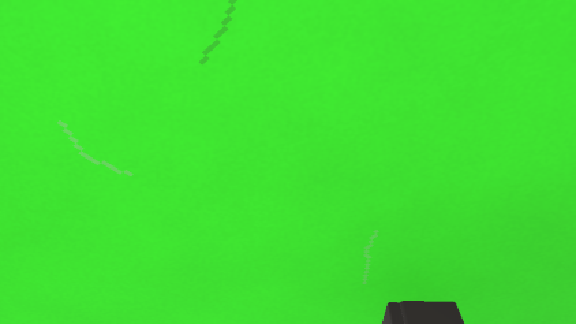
How far apart are the jaw tips and the point at (89, 250)? Reply in plain English.
=> Something like 1.5 centimetres.
fingers to the point at (191, 289) how far
Reply in plain English.
=> 1.0 centimetres from the fingertips.
